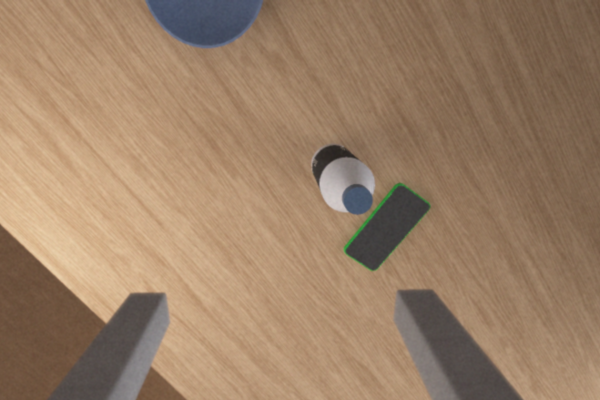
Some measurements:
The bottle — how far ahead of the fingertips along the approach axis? about 31.1 cm
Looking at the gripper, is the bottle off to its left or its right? right
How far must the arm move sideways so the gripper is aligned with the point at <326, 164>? right: 5.8 cm
